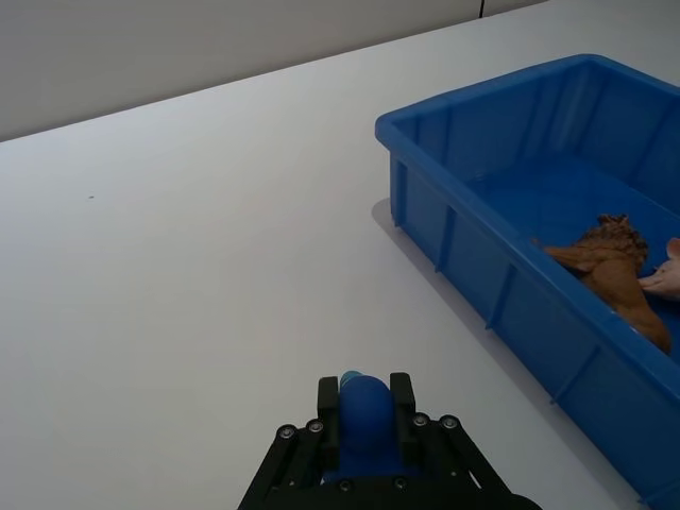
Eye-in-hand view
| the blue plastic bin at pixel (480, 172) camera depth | 0.300 m. |
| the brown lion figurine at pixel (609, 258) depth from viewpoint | 0.204 m. |
